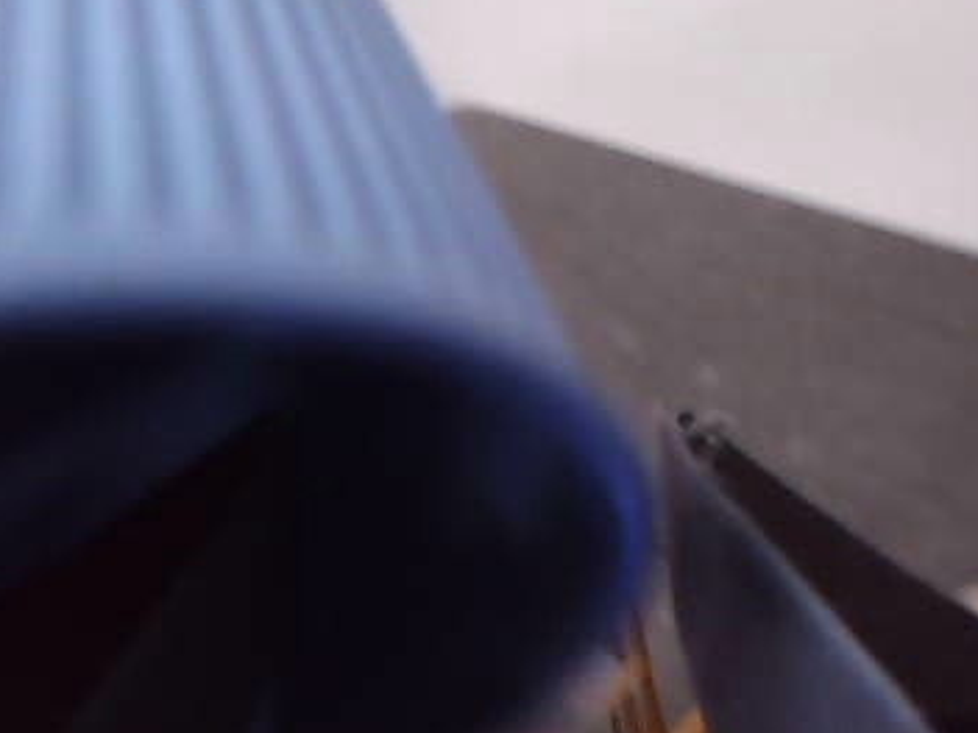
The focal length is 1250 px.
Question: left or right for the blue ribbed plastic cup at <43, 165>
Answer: left

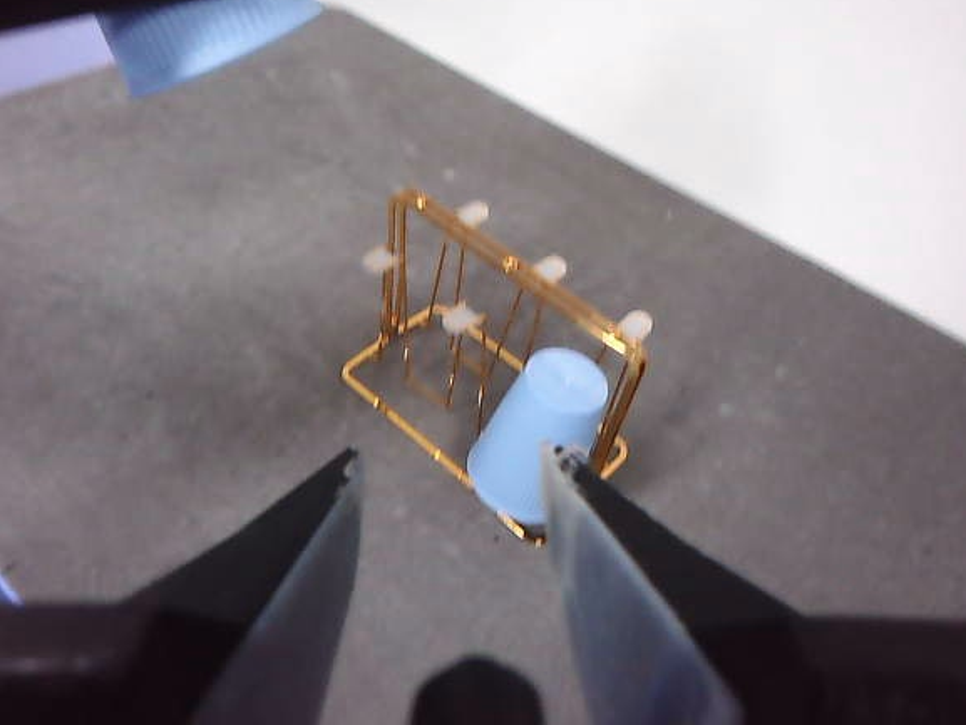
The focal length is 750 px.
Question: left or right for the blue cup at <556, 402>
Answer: right

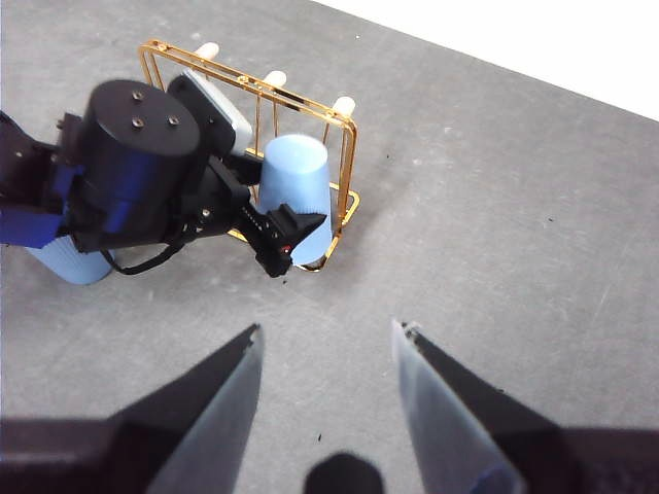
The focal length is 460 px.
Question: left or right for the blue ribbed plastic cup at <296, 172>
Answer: left

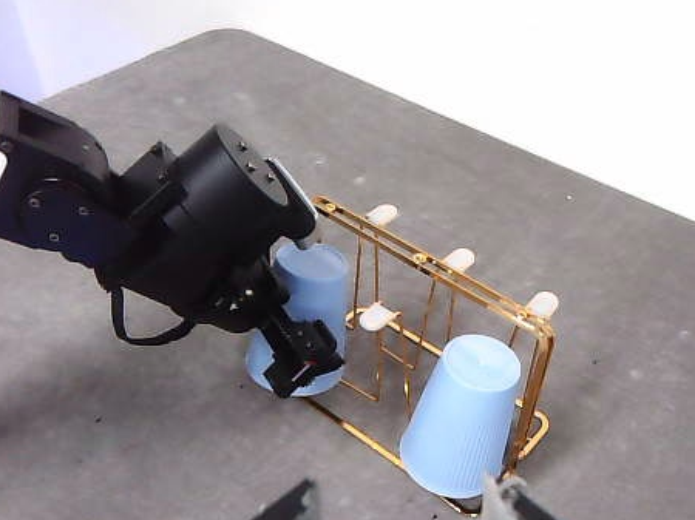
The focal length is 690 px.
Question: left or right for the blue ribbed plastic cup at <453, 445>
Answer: right

